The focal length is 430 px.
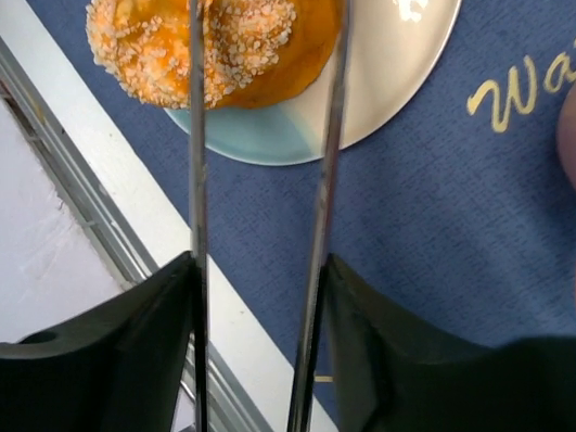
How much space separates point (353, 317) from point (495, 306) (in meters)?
0.170

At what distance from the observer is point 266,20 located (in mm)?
176

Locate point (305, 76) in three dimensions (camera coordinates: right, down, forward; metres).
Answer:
(0.009, -0.077, 0.233)

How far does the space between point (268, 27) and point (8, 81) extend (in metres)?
0.311

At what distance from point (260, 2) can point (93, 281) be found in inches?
11.25

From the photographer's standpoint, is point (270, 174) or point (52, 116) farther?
point (52, 116)

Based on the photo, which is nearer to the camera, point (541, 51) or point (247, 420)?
point (541, 51)

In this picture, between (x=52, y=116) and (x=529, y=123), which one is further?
(x=52, y=116)

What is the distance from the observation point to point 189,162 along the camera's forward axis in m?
0.295

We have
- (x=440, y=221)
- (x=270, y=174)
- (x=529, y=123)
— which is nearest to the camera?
(x=529, y=123)

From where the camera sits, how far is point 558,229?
213 millimetres

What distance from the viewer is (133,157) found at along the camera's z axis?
32.4cm

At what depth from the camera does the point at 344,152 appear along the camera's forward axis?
25.0 centimetres

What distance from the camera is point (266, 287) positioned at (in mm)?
289

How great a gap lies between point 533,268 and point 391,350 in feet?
0.618

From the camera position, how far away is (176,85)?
0.192 m

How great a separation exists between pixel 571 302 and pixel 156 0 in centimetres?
24.8

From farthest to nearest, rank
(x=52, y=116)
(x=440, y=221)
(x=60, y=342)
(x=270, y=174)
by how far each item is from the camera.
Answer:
1. (x=52, y=116)
2. (x=270, y=174)
3. (x=440, y=221)
4. (x=60, y=342)

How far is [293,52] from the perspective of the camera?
0.648 feet

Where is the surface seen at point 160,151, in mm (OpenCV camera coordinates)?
(-93, -47, 307)

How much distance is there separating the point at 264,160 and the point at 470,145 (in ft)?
0.385

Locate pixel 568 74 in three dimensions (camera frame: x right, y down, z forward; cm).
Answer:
(13.3, -6.7, 20.1)

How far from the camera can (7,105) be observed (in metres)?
0.373
